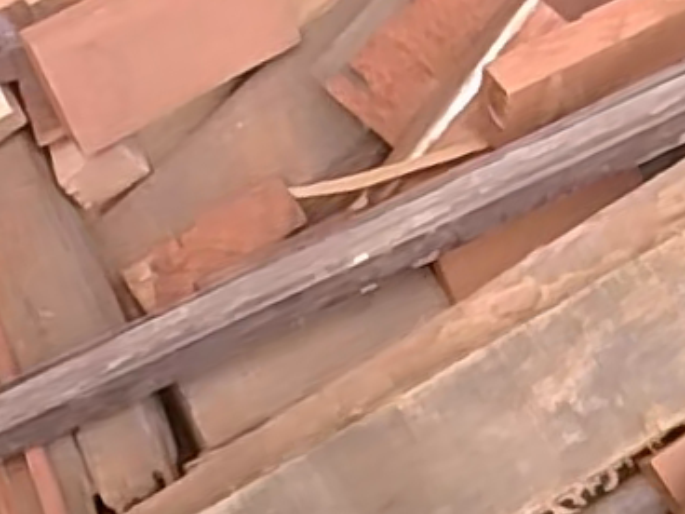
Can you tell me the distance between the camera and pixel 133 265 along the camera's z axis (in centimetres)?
68.6

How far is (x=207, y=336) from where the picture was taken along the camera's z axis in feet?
1.84

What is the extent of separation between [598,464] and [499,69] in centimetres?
20.2

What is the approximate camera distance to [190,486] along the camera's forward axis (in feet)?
1.80

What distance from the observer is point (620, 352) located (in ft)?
1.78

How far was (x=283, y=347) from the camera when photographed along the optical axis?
2.073 feet

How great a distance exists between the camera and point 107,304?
0.63 meters

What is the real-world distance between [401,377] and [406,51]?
0.653ft

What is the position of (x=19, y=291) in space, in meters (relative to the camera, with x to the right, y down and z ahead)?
(-0.174, 0.018, 0.622)

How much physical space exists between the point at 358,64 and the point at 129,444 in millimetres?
243

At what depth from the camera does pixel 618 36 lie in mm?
587

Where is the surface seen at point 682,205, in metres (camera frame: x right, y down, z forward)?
(0.177, -0.027, 0.586)

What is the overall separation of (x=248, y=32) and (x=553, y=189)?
20.4 cm

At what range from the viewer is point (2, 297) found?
62.4 centimetres

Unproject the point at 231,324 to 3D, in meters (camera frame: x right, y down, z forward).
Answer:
(-0.054, 0.033, 0.560)

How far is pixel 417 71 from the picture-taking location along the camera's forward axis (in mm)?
660
